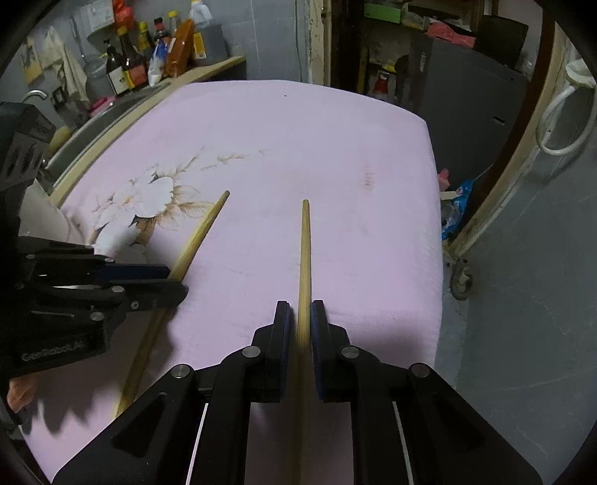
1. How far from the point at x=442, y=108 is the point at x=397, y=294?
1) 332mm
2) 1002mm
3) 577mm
2) 1002mm
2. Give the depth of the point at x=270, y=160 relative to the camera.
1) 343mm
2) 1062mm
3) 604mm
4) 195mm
4) 195mm
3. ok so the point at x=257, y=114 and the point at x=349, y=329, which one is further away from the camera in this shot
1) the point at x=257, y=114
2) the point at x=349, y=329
1) the point at x=257, y=114
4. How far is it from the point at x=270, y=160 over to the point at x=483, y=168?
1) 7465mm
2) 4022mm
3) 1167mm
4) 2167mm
3) 1167mm
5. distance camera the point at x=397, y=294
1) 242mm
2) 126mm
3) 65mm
2) 126mm
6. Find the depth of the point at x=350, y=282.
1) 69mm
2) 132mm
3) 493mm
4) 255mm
2) 132mm
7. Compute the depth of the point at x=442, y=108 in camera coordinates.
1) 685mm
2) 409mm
1) 685mm
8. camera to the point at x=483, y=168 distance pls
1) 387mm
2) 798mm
2) 798mm
